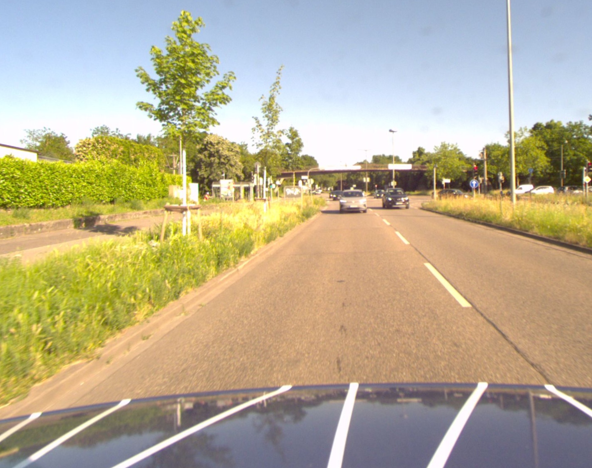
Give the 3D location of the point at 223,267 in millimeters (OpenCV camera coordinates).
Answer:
(-1269, 586, 7497)

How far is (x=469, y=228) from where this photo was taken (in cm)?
1346

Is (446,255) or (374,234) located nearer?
(446,255)

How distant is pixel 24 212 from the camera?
13059 millimetres

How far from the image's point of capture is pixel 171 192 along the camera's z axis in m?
27.7

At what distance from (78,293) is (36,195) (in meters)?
11.6

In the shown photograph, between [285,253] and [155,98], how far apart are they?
16.5ft

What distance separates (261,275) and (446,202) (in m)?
18.9

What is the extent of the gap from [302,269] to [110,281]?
3.67 m

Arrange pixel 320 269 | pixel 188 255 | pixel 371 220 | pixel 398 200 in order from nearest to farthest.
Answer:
pixel 188 255 → pixel 320 269 → pixel 371 220 → pixel 398 200

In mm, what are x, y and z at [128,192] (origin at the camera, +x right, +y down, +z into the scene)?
(-8561, -2316, 21560)

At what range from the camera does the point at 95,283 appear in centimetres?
595

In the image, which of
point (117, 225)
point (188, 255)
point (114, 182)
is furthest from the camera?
point (114, 182)

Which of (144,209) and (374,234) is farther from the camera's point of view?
(144,209)

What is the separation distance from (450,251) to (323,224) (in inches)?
394

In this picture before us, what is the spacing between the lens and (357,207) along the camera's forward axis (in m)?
26.5

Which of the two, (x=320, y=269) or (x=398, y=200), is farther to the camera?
(x=398, y=200)

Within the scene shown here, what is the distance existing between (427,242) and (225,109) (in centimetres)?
658

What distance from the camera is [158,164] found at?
29026mm

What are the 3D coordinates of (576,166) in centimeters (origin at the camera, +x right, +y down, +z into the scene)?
(5677, -1326, 6803)

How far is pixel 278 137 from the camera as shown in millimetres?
17745

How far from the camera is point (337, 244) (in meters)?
11.7

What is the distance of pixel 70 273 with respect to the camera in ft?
21.7
